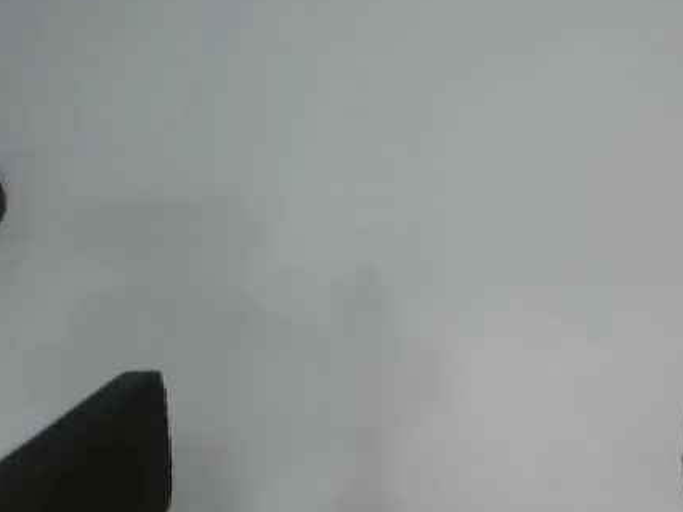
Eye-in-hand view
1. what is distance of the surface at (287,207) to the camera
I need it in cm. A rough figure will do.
43 cm
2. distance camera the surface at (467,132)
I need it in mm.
442 mm
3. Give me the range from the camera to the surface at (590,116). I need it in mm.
436 mm
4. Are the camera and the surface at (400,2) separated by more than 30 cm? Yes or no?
yes
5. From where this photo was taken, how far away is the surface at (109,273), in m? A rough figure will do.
0.42 m
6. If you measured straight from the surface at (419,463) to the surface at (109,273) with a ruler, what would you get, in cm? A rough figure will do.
19 cm
